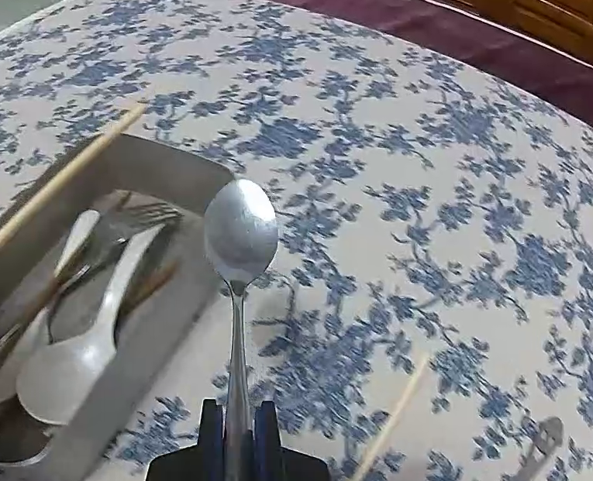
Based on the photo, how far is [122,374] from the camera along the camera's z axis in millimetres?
207

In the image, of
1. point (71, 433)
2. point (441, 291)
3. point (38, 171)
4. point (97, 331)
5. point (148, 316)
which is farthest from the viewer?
point (38, 171)

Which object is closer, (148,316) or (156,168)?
(148,316)

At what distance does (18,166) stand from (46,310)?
16.8cm

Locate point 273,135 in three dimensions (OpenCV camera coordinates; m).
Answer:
(-0.018, -0.089, 0.399)

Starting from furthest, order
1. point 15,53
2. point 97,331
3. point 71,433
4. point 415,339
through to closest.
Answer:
point 15,53 > point 415,339 > point 97,331 > point 71,433

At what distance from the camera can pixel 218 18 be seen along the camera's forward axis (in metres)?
0.56

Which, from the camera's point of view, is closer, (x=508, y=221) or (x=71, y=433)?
(x=71, y=433)

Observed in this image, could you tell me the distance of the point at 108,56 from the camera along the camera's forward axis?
0.49 meters

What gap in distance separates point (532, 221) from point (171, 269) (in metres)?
0.29

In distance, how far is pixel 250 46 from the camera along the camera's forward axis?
510mm

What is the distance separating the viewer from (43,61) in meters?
0.48

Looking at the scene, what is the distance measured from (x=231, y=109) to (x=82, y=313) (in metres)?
0.23

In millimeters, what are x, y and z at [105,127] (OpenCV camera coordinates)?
(-167, -105, 395)

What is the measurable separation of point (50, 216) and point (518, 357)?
321 millimetres

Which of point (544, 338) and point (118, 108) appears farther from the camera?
point (118, 108)

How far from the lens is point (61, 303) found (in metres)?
0.27

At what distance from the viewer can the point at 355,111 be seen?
1.425 ft

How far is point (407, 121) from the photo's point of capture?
1.424 ft

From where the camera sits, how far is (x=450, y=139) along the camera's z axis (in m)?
0.42

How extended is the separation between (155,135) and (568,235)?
1.179ft

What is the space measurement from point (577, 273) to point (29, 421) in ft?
1.30

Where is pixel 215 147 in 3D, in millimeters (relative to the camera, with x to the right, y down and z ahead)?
(-64, -77, 382)
